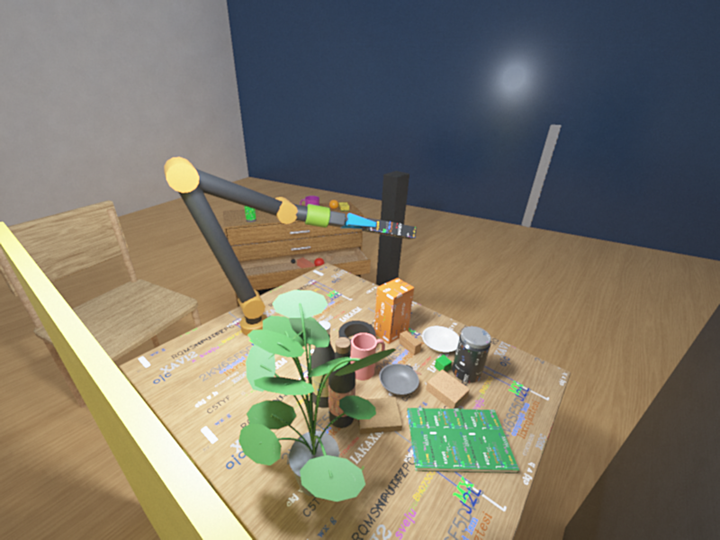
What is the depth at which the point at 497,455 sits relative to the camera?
71.2cm

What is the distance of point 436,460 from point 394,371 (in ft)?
0.832

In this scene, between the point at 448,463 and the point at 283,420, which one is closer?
the point at 283,420

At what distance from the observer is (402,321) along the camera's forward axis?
1017 millimetres

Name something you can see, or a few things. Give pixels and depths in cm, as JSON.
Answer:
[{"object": "bottle", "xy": [340, 386], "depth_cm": 70.0}, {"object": "mug", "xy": [357, 353], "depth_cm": 84.9}, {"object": "box", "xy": [391, 229], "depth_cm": 111.5}]

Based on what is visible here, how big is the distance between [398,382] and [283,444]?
0.321 meters

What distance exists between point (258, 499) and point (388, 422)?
0.299 meters

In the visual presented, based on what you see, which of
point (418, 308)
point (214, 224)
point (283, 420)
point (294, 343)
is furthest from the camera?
point (418, 308)

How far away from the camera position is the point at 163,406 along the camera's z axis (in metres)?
0.800

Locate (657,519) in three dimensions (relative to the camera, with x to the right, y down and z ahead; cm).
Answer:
(51.1, 42.9, 57.5)

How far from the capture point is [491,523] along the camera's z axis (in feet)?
2.007

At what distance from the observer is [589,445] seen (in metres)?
1.443

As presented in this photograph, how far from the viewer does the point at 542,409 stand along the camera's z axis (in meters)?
0.832

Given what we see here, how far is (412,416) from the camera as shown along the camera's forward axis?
0.788 meters

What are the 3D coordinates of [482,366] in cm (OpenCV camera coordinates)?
(32.0, 25.2, 87.3)

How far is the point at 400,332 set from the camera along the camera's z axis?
1033mm

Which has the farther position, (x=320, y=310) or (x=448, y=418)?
(x=448, y=418)

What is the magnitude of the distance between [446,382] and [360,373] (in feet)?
0.731
